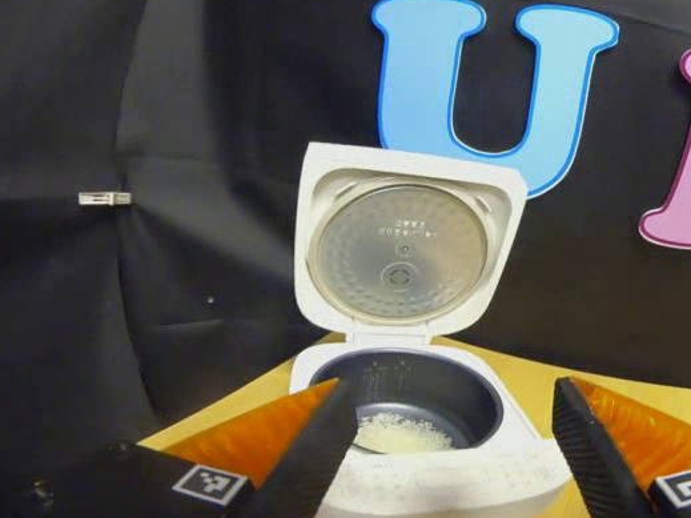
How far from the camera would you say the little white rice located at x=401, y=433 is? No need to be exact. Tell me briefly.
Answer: Approximately 0.51 m.
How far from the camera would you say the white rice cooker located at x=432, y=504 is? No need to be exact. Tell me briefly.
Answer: Approximately 0.26 m.
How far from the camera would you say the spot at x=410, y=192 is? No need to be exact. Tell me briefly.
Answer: Approximately 0.42 m.
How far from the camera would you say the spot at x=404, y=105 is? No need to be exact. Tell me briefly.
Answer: Approximately 0.54 m.
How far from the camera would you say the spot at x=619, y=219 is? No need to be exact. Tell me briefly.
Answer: Approximately 0.48 m.
